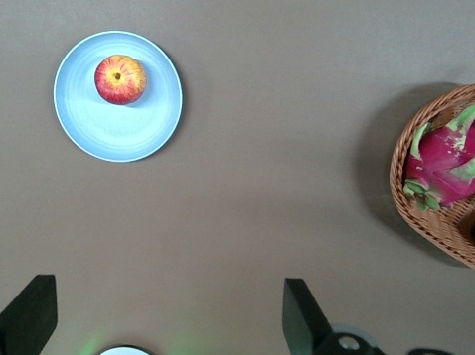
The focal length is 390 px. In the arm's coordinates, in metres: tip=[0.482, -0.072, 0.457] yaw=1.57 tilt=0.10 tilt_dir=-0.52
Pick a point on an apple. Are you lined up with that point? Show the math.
Apple: at (119, 78)
Going straight down, the gripper lands at: (202, 145)
Offset right in the picture ~ -0.112 m
Offset up in the picture ~ 0.104 m
Picture right, in the arm's axes = (cos(yaw), sin(yaw)) = (cos(1.57), sin(1.57)) = (0.001, 1.000)
Picture up, in the arm's axes = (-sin(yaw), cos(yaw)) = (-1.000, 0.001)
Move = offset right * picture right + offset up * picture up = -0.112 * (0.001, 1.000) + 0.104 * (-1.000, 0.001) = (-0.104, -0.112) m
Target = tip + move = (0.482, -0.072) + (-0.104, -0.112) = (0.378, -0.184) m
Length of the move = sqrt((-0.104)**2 + (-0.112)**2) = 0.153 m
Lined up (within 0.02 m)? 0.153 >= 0.02, so no
